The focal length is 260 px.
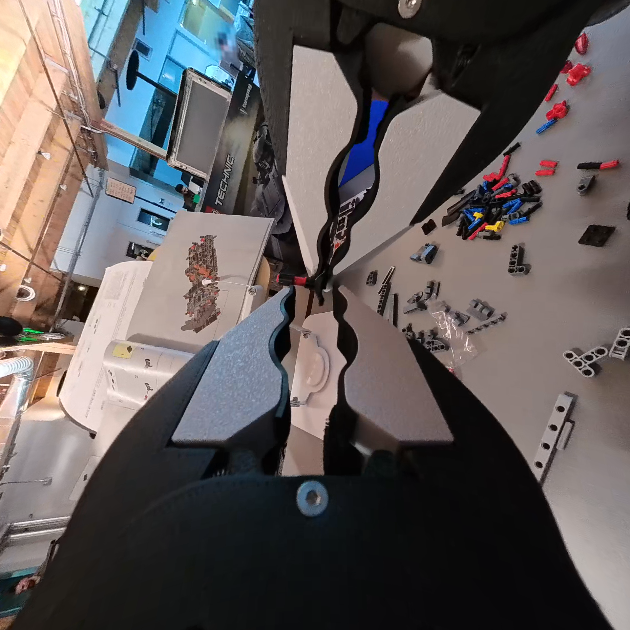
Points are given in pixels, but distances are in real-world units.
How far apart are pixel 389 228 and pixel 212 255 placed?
1.264 ft

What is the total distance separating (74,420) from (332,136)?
572mm

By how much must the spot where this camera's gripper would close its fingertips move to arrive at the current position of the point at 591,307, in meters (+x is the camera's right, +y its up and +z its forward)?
(0.225, -0.009, 0.064)

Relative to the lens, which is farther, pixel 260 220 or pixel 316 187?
pixel 260 220

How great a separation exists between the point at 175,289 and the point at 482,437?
461 millimetres

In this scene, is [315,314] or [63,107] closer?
[315,314]

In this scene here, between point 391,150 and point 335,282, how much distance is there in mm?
441

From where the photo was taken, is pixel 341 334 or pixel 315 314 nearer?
pixel 341 334

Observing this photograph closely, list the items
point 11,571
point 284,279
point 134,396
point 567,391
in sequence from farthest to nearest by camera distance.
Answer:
point 11,571 → point 134,396 → point 567,391 → point 284,279

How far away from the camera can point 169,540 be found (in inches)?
1.73

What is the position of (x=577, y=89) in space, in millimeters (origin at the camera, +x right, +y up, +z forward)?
(260, 223, 262)

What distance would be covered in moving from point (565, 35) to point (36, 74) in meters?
7.069

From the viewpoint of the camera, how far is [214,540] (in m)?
0.044

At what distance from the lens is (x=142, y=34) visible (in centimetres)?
495.2

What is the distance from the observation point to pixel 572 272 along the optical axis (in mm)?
231

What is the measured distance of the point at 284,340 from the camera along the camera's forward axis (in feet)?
0.339

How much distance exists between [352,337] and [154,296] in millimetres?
439

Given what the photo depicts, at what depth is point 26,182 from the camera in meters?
4.493

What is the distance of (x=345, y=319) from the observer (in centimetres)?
10.4

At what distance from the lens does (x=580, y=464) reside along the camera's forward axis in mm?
199

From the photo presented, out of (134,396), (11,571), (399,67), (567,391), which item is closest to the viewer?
(399,67)

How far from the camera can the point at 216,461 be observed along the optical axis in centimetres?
6.0

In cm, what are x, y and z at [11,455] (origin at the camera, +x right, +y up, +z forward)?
(-565.1, -262.2, 492.9)

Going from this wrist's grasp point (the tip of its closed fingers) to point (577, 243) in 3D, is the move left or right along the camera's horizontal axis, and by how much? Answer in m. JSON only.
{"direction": "right", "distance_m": 0.231}

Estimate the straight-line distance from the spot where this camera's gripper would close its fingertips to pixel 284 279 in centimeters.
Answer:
1.9

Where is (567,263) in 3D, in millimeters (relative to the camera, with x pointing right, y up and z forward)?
(225, 45, 235)

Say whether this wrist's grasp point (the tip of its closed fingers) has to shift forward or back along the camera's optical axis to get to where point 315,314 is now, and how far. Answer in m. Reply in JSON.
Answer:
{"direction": "forward", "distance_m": 0.408}
